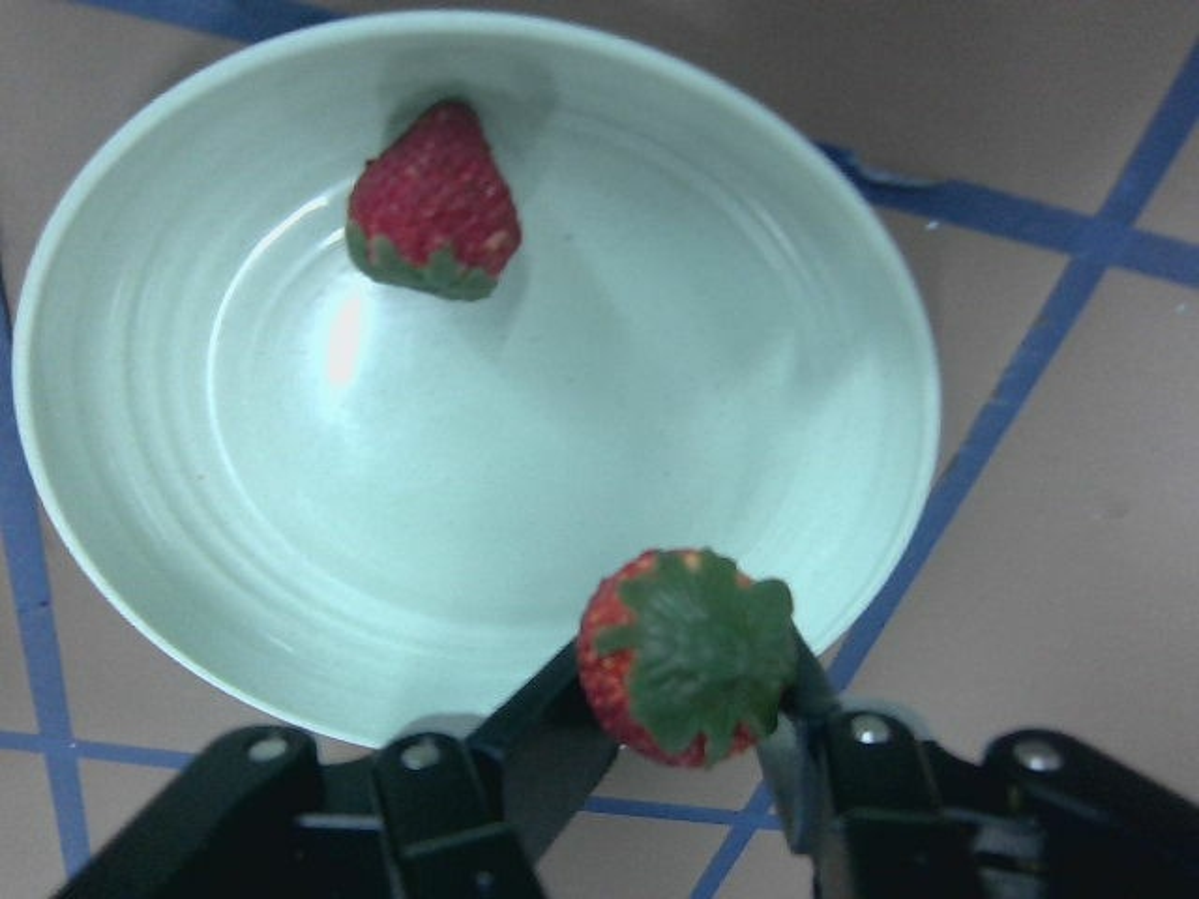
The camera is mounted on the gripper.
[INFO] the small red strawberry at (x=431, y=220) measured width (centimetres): 3
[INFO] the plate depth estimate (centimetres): 22
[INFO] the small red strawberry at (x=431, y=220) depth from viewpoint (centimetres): 16
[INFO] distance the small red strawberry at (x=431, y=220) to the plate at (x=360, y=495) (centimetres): 9
